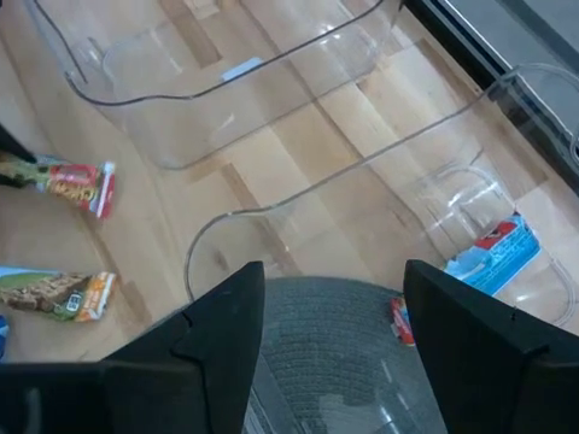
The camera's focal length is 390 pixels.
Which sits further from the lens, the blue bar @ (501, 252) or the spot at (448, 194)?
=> the spot at (448, 194)
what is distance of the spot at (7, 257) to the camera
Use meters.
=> Depth: 0.303 m.
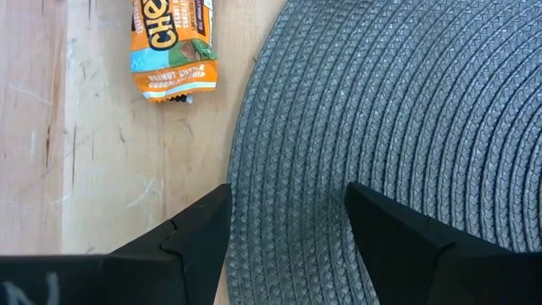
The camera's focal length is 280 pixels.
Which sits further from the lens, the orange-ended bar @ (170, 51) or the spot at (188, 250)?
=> the orange-ended bar @ (170, 51)
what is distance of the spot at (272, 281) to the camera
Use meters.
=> Depth: 0.109 m.
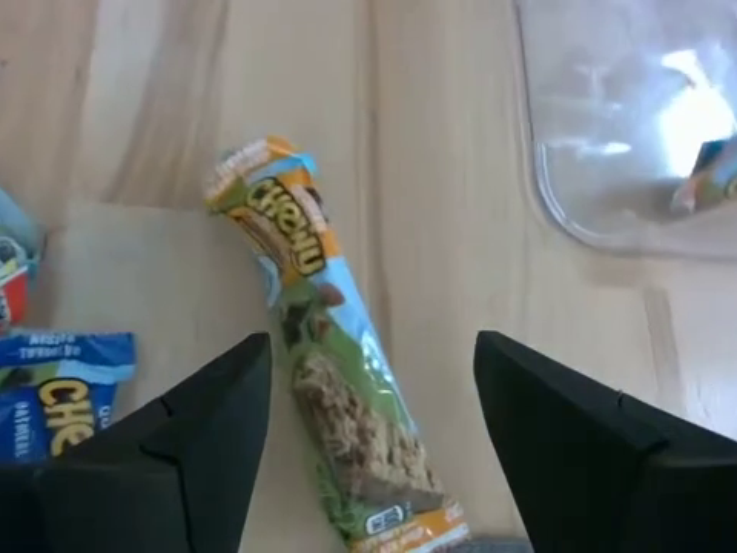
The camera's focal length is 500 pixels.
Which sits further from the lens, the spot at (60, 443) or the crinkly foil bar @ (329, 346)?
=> the crinkly foil bar @ (329, 346)
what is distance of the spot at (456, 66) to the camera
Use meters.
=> Depth: 0.203 m.
